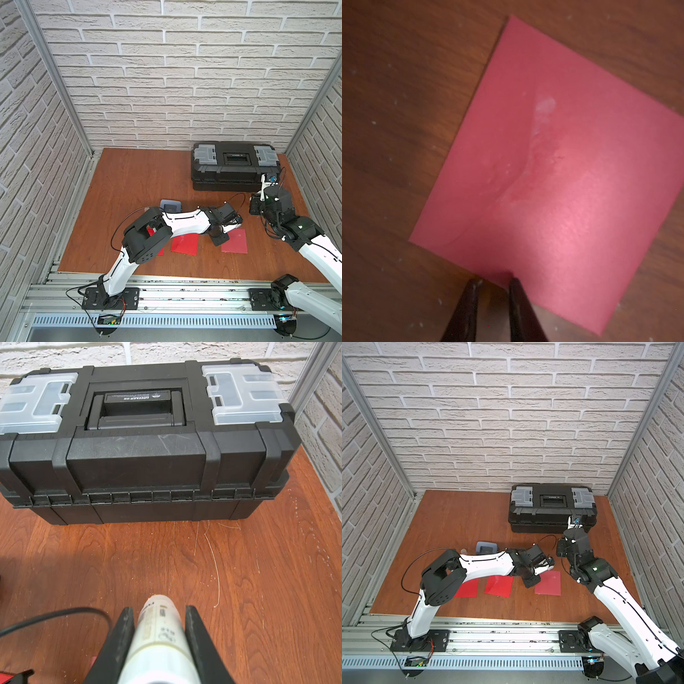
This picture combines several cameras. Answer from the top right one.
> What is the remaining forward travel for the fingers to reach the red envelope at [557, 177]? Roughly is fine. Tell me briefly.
23 millimeters or so.
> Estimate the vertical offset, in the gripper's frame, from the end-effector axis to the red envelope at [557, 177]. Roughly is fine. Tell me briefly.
Target offset 44 millimeters up.
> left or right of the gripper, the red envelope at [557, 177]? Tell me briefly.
Right!
